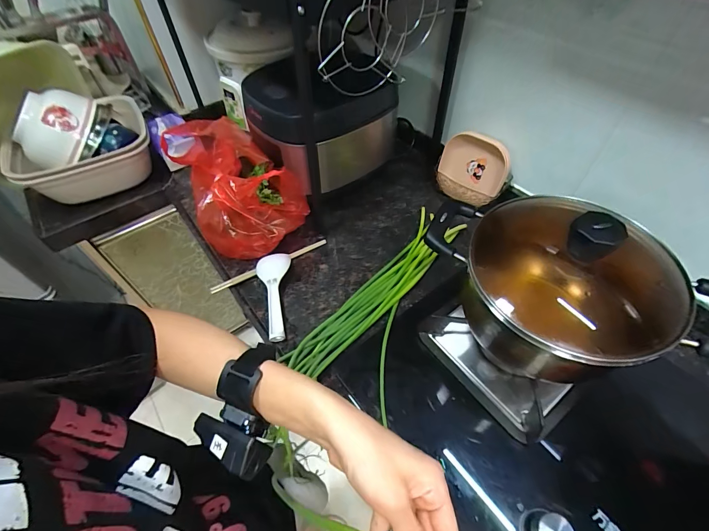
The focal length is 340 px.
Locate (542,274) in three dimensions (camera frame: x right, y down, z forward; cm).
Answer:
(29.2, 1.4, 52.4)

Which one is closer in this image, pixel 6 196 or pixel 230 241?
pixel 230 241

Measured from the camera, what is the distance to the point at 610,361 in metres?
0.327

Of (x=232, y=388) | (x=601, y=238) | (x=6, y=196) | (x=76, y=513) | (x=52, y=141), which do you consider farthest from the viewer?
(x=6, y=196)

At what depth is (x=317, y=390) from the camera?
267 mm

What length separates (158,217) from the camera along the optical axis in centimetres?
82.5

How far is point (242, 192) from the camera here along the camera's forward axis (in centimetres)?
58.4

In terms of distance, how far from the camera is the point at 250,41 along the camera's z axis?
0.676 m

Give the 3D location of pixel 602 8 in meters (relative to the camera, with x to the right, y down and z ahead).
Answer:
(0.344, -0.357, 0.467)

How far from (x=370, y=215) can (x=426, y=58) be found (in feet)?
1.126

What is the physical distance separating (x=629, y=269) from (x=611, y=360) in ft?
0.329

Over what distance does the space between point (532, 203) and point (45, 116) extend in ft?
3.001

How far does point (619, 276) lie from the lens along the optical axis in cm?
36.4

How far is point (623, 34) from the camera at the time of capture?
465mm

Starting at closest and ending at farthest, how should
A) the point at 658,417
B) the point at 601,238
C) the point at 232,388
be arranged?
the point at 232,388, the point at 601,238, the point at 658,417

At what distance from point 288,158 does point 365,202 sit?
0.630ft

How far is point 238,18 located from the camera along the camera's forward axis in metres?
0.723

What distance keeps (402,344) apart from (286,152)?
391mm

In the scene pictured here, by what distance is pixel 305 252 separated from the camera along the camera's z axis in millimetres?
659

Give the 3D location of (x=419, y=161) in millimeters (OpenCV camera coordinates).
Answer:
(154, -246, 801)

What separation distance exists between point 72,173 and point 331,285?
59.0 cm

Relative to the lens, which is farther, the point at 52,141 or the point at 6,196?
the point at 6,196

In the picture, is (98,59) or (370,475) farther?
(98,59)
